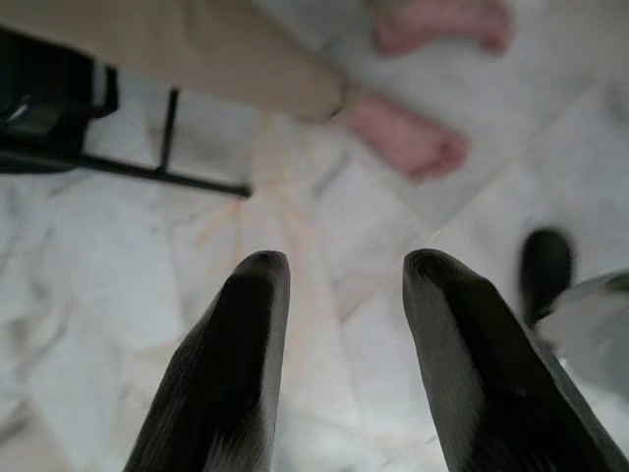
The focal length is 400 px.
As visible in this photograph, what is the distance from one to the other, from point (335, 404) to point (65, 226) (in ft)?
2.349

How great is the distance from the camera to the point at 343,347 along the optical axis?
2.218 feet

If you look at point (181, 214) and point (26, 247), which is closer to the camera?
point (181, 214)

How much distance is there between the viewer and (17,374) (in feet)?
3.132

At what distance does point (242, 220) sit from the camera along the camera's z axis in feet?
2.499

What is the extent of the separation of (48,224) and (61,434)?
48.5 centimetres

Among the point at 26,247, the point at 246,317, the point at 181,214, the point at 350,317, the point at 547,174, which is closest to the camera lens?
the point at 246,317

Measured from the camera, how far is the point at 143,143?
0.840 metres

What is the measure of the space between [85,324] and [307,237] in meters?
0.572

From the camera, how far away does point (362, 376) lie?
66.3cm

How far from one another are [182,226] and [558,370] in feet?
2.666

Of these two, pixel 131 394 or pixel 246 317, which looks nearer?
pixel 246 317

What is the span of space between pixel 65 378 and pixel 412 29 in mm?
1013

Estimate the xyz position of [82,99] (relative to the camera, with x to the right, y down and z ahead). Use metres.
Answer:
(-0.474, -0.264, 0.803)

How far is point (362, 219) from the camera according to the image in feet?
2.200

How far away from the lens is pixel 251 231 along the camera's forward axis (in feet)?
2.468

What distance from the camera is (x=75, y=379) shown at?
896mm

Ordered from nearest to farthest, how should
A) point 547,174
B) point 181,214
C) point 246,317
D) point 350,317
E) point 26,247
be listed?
point 246,317
point 547,174
point 350,317
point 181,214
point 26,247

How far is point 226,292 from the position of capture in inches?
2.85

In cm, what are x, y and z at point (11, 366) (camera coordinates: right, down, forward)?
(-74.2, 33.3, 96.1)

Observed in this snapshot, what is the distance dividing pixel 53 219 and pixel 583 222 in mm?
1052

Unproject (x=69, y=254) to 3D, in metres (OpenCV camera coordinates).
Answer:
(-0.562, 0.056, 0.900)
